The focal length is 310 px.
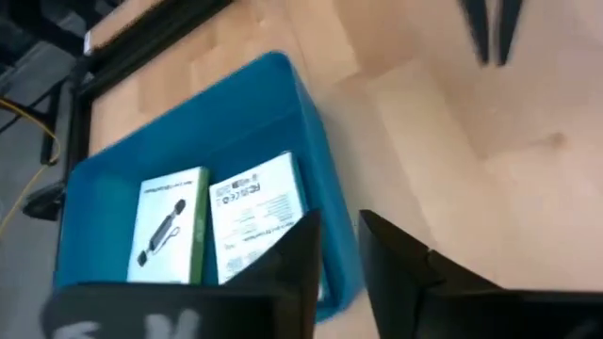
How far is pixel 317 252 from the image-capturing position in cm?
7.9

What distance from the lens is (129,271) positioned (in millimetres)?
290

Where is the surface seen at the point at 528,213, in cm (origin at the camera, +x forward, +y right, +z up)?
(18.2, 13.5, -2.5)

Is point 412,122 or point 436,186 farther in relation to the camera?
point 412,122

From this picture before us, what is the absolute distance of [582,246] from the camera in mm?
167

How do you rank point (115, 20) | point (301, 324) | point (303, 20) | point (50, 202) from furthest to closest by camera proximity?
point (115, 20), point (50, 202), point (303, 20), point (301, 324)

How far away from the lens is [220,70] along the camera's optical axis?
351mm

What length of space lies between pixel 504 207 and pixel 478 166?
0.101ft

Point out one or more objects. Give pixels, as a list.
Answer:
- blue bin (301,112)

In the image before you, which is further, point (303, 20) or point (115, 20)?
point (115, 20)

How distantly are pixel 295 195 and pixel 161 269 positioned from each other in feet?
0.472

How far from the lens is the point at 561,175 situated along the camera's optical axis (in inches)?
7.12

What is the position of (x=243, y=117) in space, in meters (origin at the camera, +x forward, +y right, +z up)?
(0.275, -0.055, 0.050)

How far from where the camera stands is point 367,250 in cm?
9.2

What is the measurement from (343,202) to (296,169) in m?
0.051

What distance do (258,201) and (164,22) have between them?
1.026 ft

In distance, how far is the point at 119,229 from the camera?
0.314 metres

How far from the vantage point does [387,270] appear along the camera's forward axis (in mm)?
76
